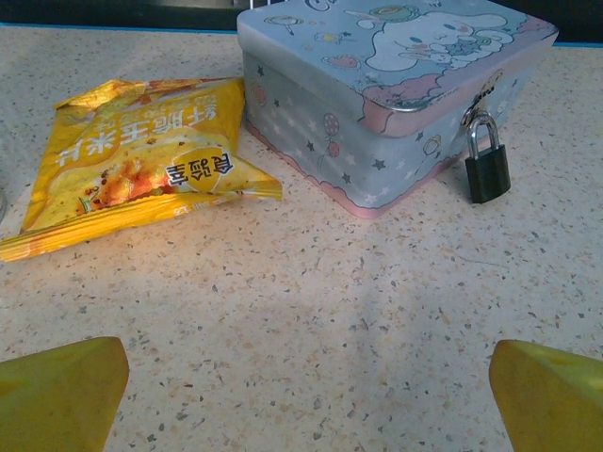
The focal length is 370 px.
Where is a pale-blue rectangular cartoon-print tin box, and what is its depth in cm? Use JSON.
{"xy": [363, 87], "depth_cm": 16.9}
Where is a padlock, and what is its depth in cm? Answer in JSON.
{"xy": [486, 165], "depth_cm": 21.9}
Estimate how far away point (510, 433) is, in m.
0.09
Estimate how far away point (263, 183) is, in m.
0.18
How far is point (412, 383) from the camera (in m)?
0.16
